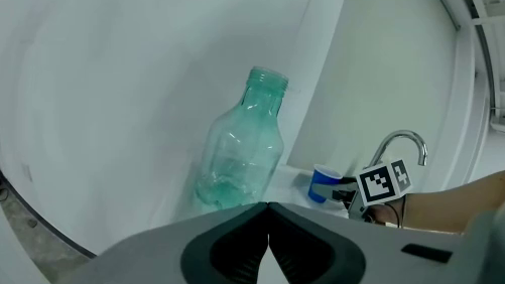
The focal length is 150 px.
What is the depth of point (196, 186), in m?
0.238
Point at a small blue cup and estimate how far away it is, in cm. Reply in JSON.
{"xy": [325, 175], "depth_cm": 33.4}
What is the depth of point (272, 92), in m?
0.220
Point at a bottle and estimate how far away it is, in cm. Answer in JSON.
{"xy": [244, 145], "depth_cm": 20.9}
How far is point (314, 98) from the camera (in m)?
0.529
